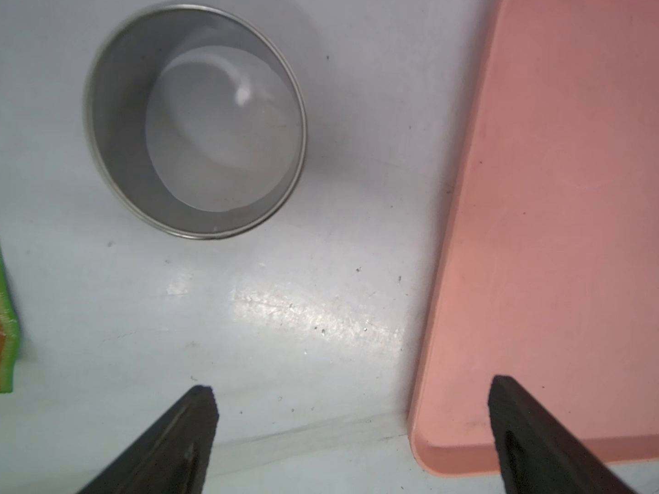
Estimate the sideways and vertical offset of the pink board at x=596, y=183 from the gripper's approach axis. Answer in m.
Aligning the claw with the pink board at x=596, y=183 in the tool frame takes 0.150 m to the right and 0.027 m up.

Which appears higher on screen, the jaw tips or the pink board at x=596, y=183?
The pink board at x=596, y=183 is higher in the picture.

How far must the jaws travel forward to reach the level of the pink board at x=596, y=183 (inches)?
The axial distance from the jaws to the pink board at x=596, y=183 is 3.9 in.

